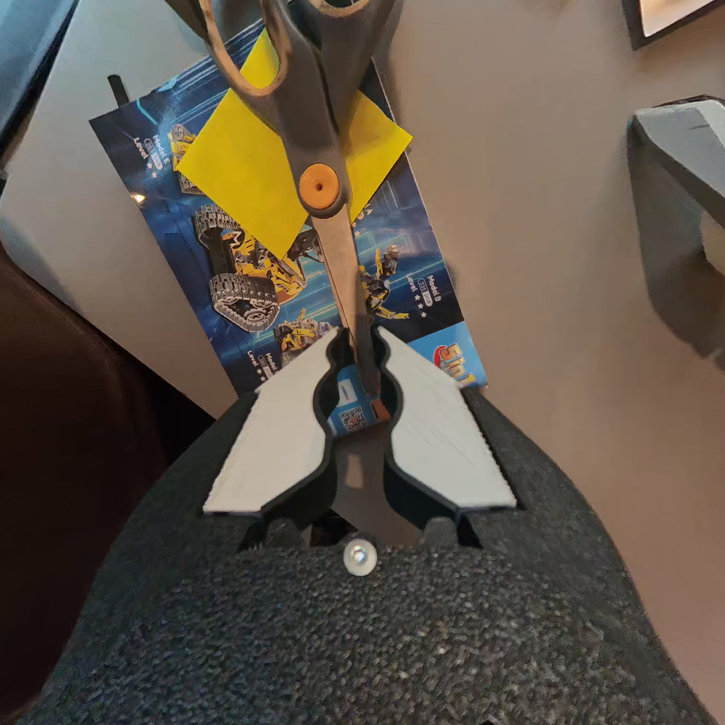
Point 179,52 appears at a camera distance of 13.6 cm.
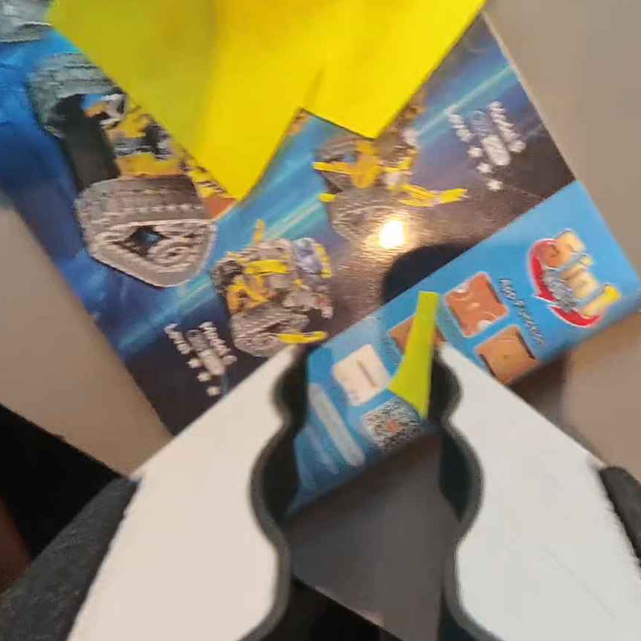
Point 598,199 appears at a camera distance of 14.9 cm.
